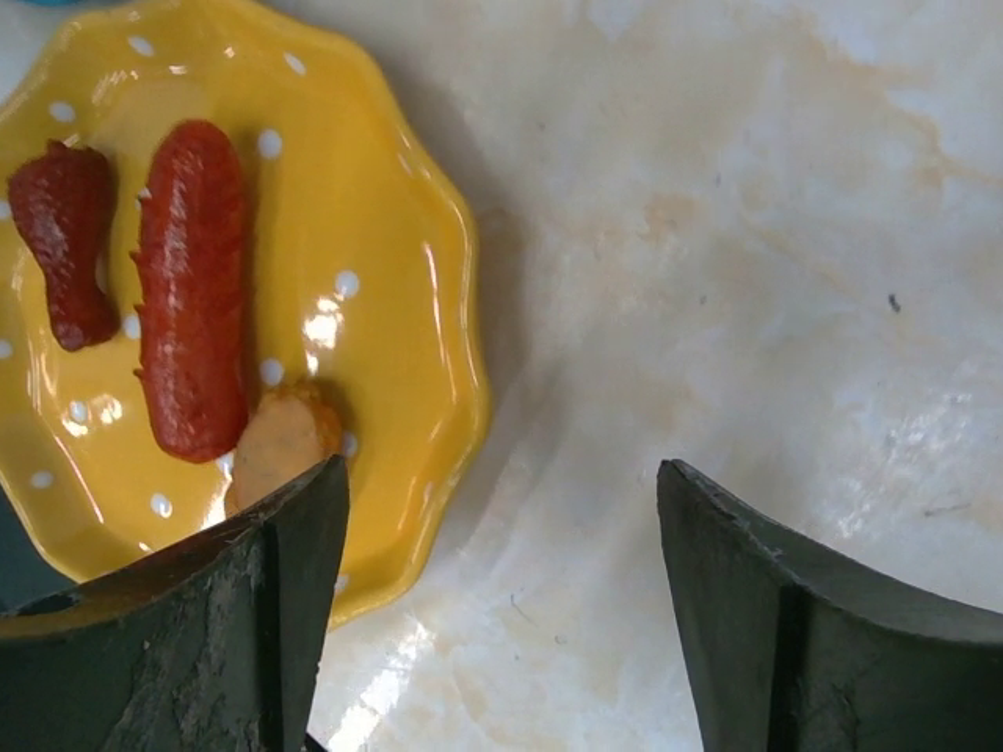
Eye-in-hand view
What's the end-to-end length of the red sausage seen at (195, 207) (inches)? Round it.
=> 4 inches
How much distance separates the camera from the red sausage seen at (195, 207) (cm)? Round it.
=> 18 centimetres
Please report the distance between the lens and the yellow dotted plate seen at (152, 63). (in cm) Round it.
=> 20 centimetres
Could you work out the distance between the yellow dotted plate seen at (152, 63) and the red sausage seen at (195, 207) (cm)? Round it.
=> 6 centimetres
